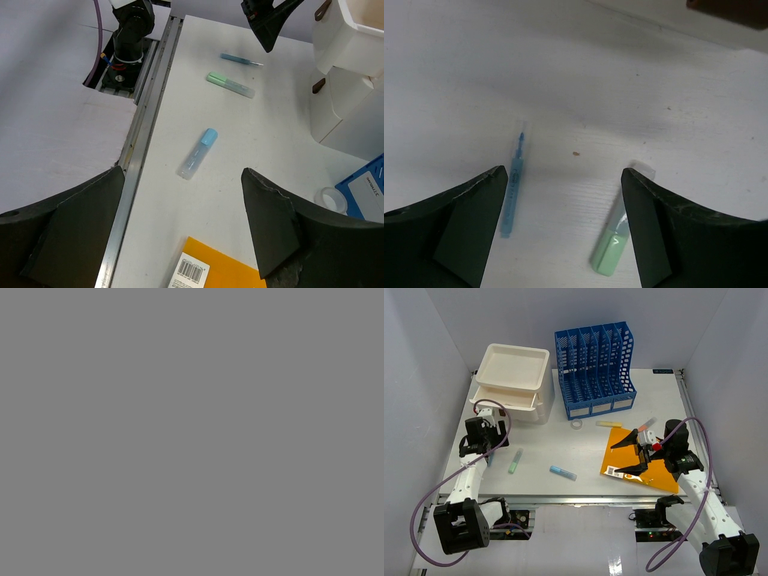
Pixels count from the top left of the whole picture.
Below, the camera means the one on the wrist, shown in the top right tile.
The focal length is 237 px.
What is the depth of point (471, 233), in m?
0.102
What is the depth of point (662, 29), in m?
0.238
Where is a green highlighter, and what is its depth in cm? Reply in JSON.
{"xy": [613, 243], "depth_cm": 23.1}
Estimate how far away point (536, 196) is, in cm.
24.2
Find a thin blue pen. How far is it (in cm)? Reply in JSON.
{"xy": [511, 186], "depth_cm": 24.0}
